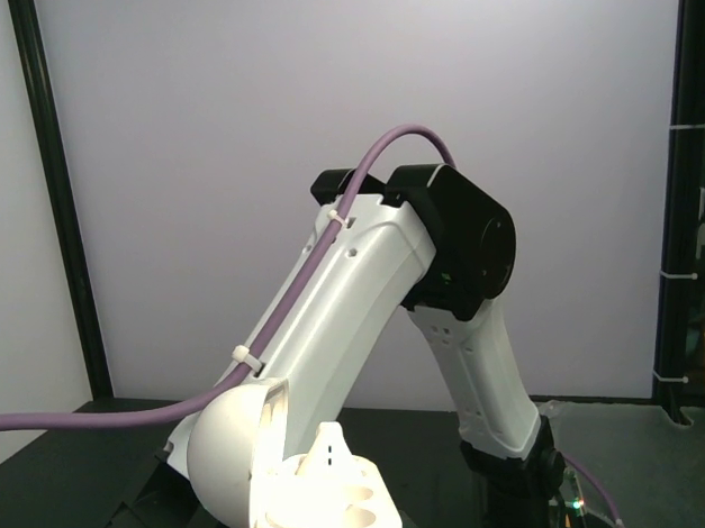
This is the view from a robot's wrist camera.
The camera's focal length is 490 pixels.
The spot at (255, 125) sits 0.802 meters from the camera.
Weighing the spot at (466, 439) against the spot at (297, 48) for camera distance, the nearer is the spot at (466, 439).
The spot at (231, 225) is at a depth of 0.851 meters.
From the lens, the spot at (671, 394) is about 0.753 meters away.
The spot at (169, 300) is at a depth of 0.904 meters.
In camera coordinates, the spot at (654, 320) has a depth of 0.766 meters.
